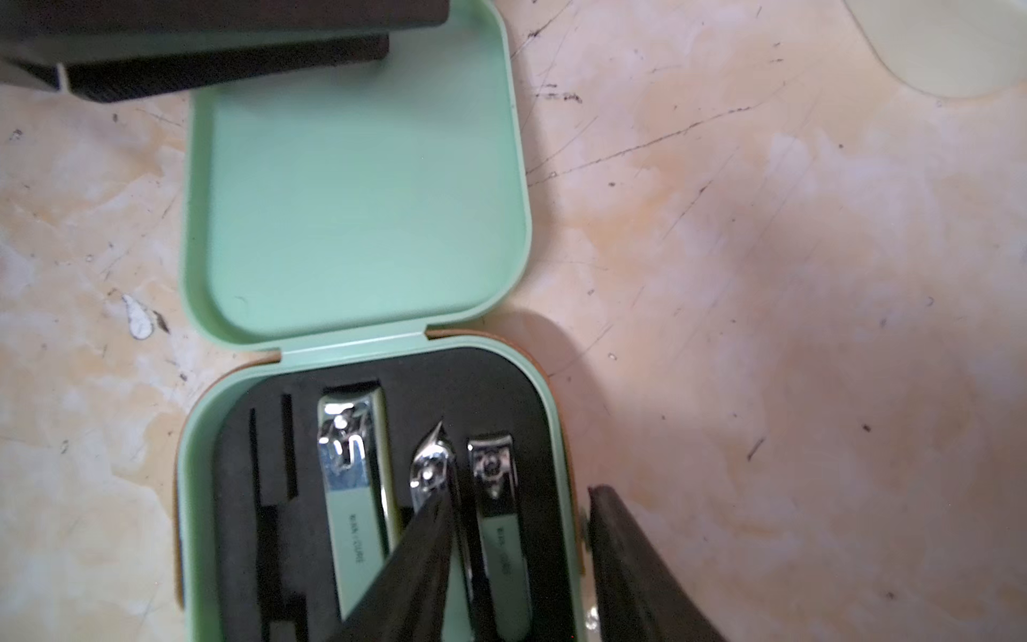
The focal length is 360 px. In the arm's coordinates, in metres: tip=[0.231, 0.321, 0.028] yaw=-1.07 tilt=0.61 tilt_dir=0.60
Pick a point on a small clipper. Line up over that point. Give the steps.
Small clipper: at (496, 482)
Where the gripper would land: (518, 512)
Gap right in the picture ≈ -0.006 m
Gap up in the picture ≈ 0.008 m
Picture right, in the arm's axes = (cos(yaw), sin(yaw)) = (cos(-1.07), sin(-1.07)) = (0.480, -0.877)
Picture up, in the arm's axes = (-sin(yaw), cos(yaw)) = (0.877, 0.480)
Move = gap right · picture right + gap up · picture up = -0.006 · (0.480, -0.877) + 0.008 · (0.877, 0.480) = (0.004, 0.009) m
New position = tip + move = (0.231, 0.321) + (0.004, 0.009) = (0.235, 0.330) m
Distance to move = √(0.004² + 0.009²) = 0.010 m
Already lined up (within 0.02 m)? 0.010 < 0.02, so yes
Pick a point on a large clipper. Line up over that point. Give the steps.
Large clipper: at (351, 472)
Where the gripper would land: (518, 512)
Gap right in the picture ≈ -0.048 m
Gap up in the picture ≈ 0.010 m
Picture right, in the arm's axes = (cos(yaw), sin(yaw)) = (cos(-1.07), sin(-1.07)) = (0.480, -0.877)
Picture up, in the arm's axes = (-sin(yaw), cos(yaw)) = (0.877, 0.480)
Move = gap right · picture right + gap up · picture up = -0.048 · (0.480, -0.877) + 0.010 · (0.877, 0.480) = (-0.014, 0.047) m
New position = tip + move = (0.231, 0.321) + (-0.014, 0.047) = (0.217, 0.368) m
Distance to move = √((-0.014)² + 0.047²) = 0.049 m
Already lined up (within 0.02 m)? 0.049 ≥ 0.02, so no
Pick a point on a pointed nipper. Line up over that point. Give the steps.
Pointed nipper: at (431, 461)
Where the gripper would land: (518, 512)
Gap right in the picture ≈ -0.025 m
Gap up in the picture ≈ 0.013 m
Picture right, in the arm's axes = (cos(yaw), sin(yaw)) = (cos(-1.07), sin(-1.07)) = (0.480, -0.877)
Picture up, in the arm's axes = (-sin(yaw), cos(yaw)) = (0.877, 0.480)
Move = gap right · picture right + gap up · picture up = -0.025 · (0.480, -0.877) + 0.013 · (0.877, 0.480) = (-0.001, 0.028) m
New position = tip + move = (0.231, 0.321) + (-0.001, 0.028) = (0.230, 0.349) m
Distance to move = √((-0.001)² + 0.028²) = 0.028 m
Already lined up (within 0.02 m)? 0.028 ≥ 0.02, so no
